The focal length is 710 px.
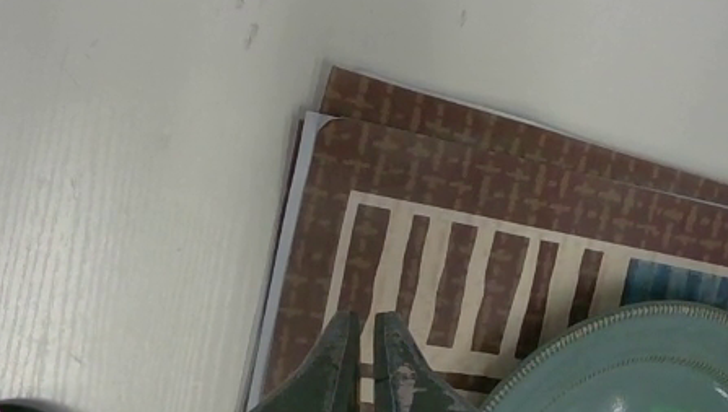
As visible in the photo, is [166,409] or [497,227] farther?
[497,227]

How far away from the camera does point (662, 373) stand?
0.326 m

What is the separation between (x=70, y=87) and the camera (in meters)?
0.266

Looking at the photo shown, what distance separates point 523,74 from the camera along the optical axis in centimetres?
31.1

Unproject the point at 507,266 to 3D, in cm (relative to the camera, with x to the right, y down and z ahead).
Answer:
(6.4, 2.7, 31.2)

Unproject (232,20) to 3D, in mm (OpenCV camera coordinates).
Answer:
(-51, -72, 278)

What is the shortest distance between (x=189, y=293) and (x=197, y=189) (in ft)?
0.138

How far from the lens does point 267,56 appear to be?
28.3 centimetres

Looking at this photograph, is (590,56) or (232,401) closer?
(232,401)

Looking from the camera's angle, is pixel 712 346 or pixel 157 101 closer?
pixel 157 101

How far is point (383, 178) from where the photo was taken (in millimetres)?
295

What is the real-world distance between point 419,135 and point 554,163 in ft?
0.212

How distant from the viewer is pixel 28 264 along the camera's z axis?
0.875 feet

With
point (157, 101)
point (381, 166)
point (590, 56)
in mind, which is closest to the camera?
point (157, 101)

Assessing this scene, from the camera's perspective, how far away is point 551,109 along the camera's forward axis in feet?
1.035

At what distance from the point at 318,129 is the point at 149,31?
0.074 m

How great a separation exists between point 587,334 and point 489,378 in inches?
1.89

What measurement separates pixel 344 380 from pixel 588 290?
247mm

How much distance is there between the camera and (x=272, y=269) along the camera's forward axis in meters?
0.290

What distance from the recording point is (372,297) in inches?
11.79

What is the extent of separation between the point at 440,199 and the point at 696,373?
6.05 inches

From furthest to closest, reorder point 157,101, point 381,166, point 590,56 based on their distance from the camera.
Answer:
point 590,56 > point 381,166 > point 157,101

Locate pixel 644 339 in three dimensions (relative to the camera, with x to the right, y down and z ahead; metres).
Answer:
(0.128, 0.061, 0.316)
